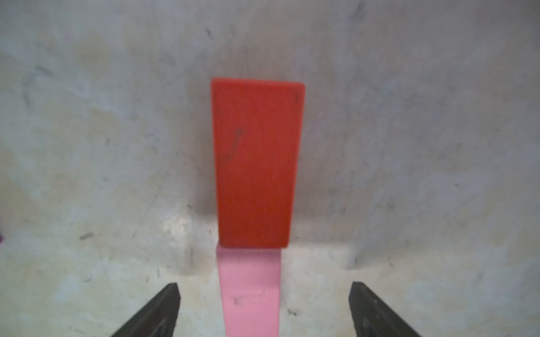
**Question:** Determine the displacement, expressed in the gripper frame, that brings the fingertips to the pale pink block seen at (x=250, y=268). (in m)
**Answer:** About 0.008 m left, 0.017 m up and 0.005 m back.

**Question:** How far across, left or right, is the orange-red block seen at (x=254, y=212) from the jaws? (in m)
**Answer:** Should be 0.006 m left.

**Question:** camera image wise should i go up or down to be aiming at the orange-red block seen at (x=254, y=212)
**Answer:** The gripper should go up.

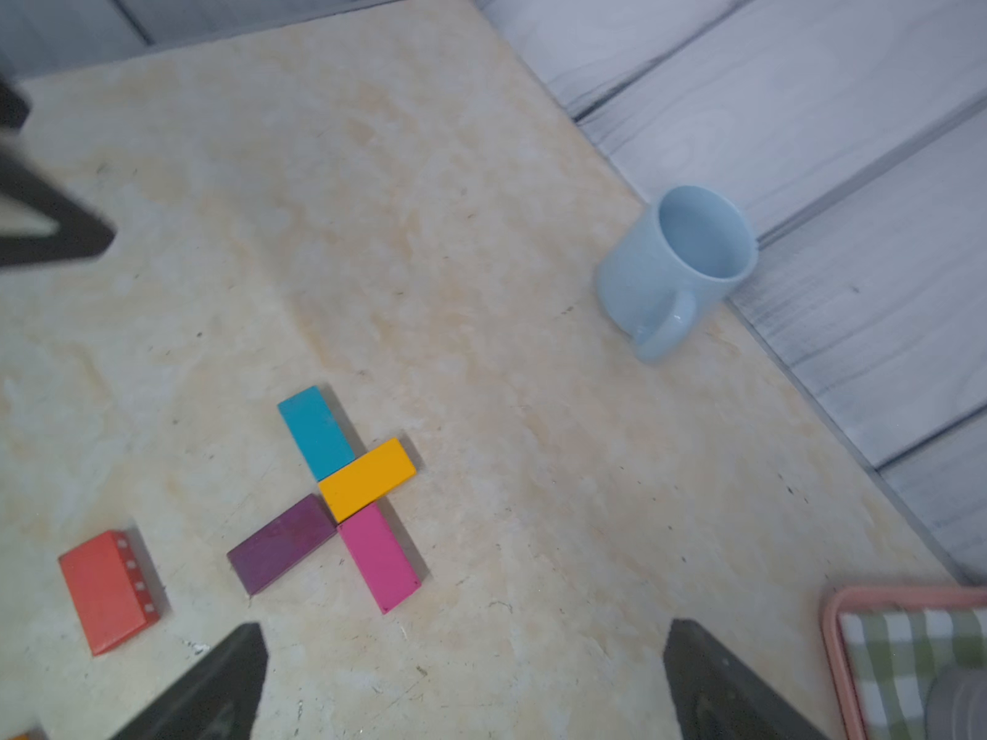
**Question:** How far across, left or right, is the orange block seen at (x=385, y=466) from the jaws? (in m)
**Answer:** Should be 0.060 m left.

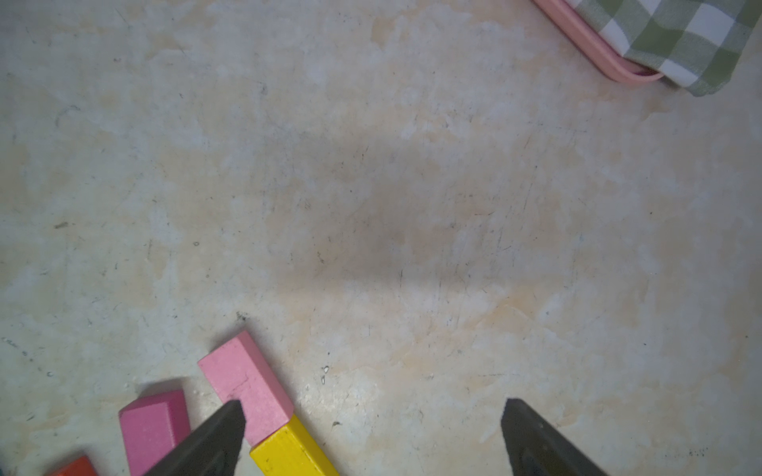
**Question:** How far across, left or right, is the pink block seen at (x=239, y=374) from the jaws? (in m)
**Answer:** Should be 0.083 m left.

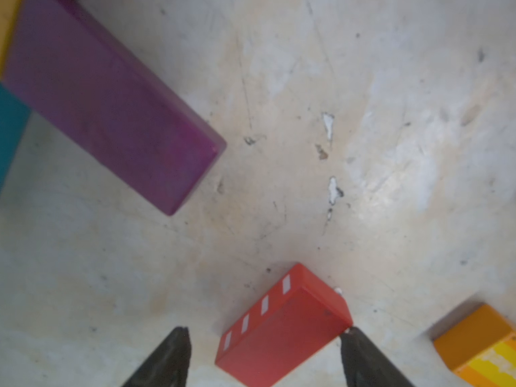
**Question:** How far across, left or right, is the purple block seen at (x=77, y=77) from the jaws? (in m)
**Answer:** Should be 0.049 m left.

